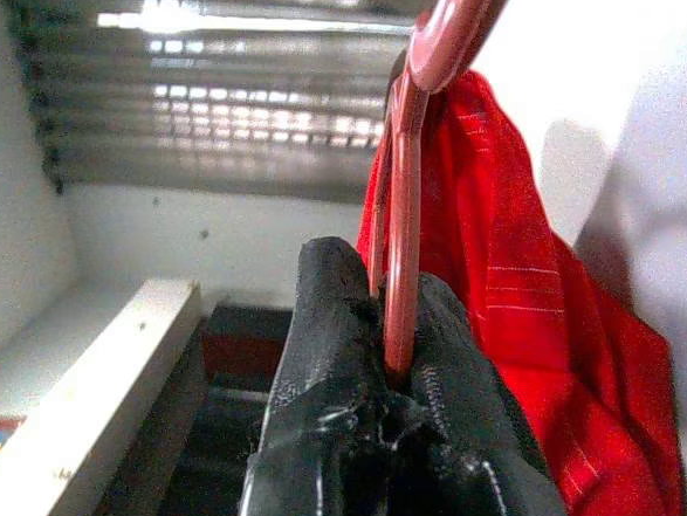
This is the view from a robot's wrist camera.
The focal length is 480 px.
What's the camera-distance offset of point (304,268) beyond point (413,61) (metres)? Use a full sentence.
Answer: Taking point (413,61) as the reference, point (304,268) is farther away by 0.021 meters.
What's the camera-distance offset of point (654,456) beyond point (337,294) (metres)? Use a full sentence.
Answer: Taking point (337,294) as the reference, point (654,456) is farther away by 0.098 meters.
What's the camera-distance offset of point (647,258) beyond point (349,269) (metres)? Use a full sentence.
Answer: Taking point (349,269) as the reference, point (647,258) is farther away by 0.101 meters.
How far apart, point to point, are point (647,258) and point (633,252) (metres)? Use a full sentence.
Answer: The distance of point (647,258) from point (633,252) is about 0.010 meters.
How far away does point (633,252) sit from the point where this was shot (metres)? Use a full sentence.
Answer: The distance between the lens and point (633,252) is 0.190 meters.
